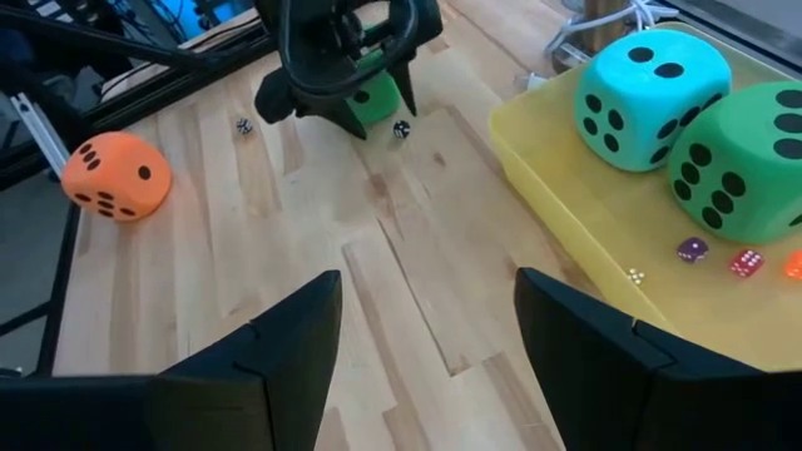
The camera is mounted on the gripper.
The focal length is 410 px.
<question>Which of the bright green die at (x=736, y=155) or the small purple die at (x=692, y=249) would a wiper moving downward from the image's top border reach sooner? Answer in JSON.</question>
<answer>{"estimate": "the bright green die"}</answer>
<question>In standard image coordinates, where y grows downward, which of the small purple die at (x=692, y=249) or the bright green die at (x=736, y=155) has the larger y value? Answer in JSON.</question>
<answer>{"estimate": "the small purple die"}</answer>
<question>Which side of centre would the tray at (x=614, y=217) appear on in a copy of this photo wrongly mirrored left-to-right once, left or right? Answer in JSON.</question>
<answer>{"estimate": "left"}</answer>
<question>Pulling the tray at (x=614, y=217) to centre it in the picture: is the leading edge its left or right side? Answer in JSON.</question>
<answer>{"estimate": "left"}</answer>
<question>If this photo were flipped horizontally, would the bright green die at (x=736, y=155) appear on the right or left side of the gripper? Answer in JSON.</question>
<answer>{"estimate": "left"}</answer>
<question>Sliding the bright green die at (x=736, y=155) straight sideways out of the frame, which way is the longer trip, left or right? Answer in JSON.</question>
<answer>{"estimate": "left"}</answer>
